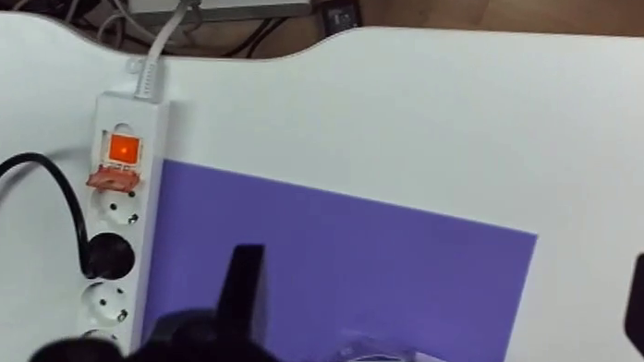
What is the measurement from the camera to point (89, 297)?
0.555 m

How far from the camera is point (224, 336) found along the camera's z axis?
115mm

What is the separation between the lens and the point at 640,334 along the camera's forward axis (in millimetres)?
153

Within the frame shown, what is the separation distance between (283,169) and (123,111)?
0.135 m

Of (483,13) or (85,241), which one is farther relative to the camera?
(483,13)

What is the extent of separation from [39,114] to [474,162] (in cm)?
35.8

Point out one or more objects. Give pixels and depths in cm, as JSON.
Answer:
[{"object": "orange switch", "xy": [124, 150], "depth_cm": 51.8}, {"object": "purple sheet", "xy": [339, 259], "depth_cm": 57.9}, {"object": "black plug", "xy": [110, 257], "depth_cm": 53.1}]

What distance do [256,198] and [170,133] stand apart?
3.46 inches

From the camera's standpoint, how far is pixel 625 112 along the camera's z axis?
561mm

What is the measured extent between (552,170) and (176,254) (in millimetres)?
326

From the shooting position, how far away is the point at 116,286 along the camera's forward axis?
0.544 metres

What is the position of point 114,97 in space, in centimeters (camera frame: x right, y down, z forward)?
(-15.5, -6.2, 50.9)

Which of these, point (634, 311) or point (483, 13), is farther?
point (483, 13)

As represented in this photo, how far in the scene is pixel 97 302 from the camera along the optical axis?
55.4 cm

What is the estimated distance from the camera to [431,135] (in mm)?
561

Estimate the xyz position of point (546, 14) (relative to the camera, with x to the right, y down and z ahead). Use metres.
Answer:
(0.408, -0.303, 1.238)

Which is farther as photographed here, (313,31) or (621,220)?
(313,31)

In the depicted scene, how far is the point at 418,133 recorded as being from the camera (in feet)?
1.838
